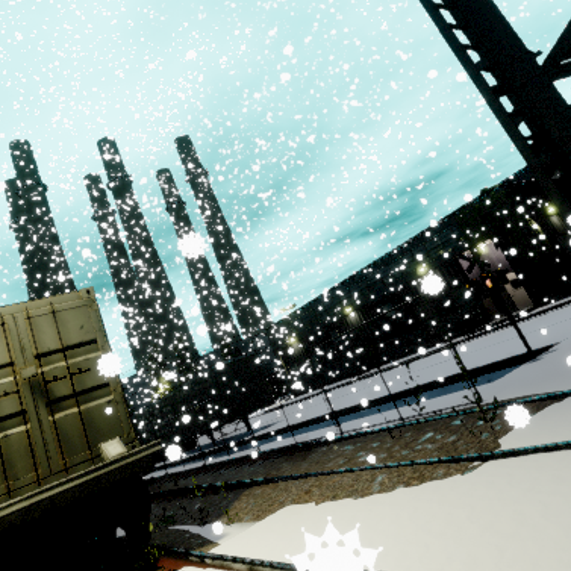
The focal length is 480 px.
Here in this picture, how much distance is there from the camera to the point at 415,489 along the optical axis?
555 centimetres

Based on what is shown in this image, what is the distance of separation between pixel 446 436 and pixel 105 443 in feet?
15.8

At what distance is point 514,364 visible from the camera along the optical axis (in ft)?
44.9

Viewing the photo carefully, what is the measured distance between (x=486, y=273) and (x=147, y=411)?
27764 millimetres

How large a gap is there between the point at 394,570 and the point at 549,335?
13.1 metres

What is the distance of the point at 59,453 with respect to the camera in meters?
6.85

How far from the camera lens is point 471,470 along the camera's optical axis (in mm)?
5450

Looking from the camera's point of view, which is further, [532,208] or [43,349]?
[532,208]

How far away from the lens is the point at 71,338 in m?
7.47

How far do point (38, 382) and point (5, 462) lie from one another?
110 centimetres

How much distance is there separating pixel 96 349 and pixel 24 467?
1885mm

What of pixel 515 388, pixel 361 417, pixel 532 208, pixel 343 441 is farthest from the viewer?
pixel 532 208

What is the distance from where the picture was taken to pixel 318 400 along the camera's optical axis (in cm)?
3597

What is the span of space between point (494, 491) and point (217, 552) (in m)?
3.38

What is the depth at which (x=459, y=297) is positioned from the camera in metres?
36.8

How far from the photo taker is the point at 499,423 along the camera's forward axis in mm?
6932

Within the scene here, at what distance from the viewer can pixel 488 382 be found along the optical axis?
1449 cm

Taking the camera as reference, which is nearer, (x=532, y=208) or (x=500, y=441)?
(x=500, y=441)

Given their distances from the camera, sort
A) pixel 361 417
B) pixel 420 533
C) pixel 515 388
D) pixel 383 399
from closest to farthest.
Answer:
1. pixel 420 533
2. pixel 515 388
3. pixel 383 399
4. pixel 361 417

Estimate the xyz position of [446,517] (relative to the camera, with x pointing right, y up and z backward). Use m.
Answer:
(1.29, -1.89, -4.42)

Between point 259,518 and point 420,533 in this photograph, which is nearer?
point 420,533

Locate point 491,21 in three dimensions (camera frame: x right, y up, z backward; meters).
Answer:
(3.24, 4.23, -7.69)

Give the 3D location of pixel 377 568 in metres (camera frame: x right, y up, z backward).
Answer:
(0.66, -2.10, -3.99)
